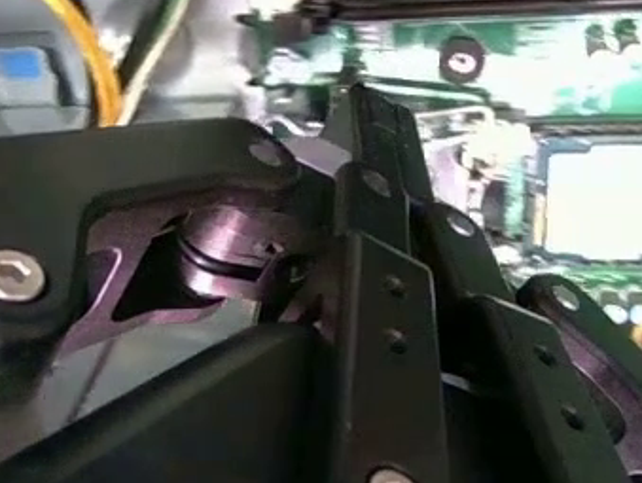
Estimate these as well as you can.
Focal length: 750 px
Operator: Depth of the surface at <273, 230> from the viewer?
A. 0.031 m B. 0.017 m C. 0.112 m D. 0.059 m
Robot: C
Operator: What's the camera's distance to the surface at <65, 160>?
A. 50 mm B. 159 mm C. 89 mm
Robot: C
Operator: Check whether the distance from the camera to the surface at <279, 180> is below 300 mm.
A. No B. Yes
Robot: B
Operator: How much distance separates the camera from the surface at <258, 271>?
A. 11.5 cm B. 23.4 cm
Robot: A
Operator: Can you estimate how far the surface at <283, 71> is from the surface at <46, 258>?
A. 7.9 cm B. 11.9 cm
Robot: B
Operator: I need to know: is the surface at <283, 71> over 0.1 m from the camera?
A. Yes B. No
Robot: A
